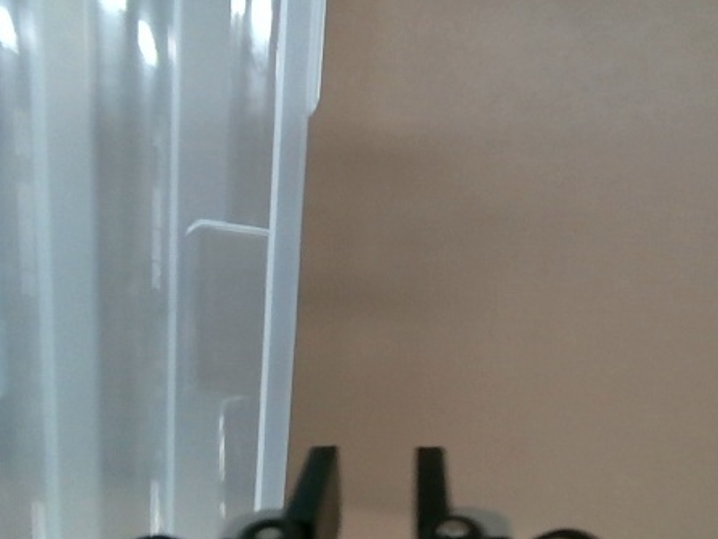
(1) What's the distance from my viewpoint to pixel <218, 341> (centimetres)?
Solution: Approximately 28.8 cm.
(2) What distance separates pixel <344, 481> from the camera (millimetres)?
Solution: It's about 511 mm away.
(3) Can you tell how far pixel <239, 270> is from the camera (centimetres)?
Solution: Looks like 27.7 cm.
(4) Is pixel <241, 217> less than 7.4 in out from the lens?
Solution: No.
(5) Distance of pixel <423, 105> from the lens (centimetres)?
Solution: 42.5 cm or so.
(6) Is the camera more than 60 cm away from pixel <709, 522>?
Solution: No.
